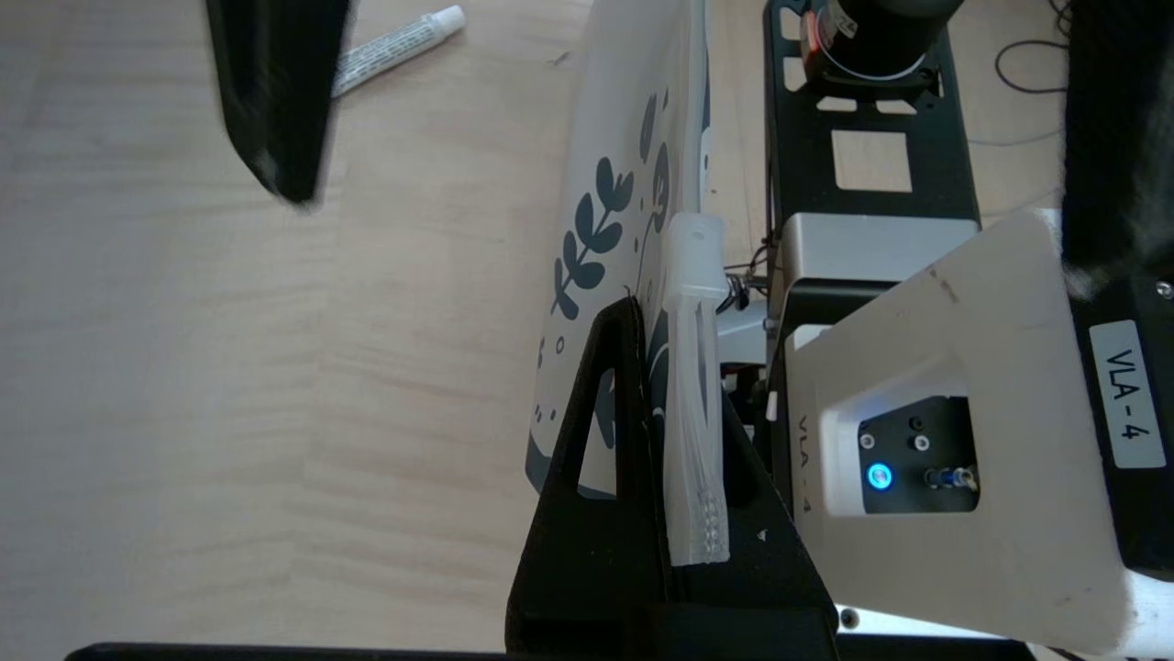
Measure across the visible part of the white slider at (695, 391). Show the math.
True span ~ 4.7 cm
Edge pixels: (694, 213), (696, 564)
Span in the image = sqrt((696 - 694)**2 + (564 - 213)**2) = 351 px
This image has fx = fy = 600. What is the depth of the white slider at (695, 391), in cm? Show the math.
Depth = focal length * true span / span in the image = 600 * 4.7 / 351 = 8.0 cm
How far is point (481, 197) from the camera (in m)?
0.255
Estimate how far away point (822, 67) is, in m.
0.461
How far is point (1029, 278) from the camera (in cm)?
19.4
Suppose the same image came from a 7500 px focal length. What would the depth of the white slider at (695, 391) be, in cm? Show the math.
Depth = focal length * true span / span in the image = 7500 * 4.7 / 351 = 100.4 cm
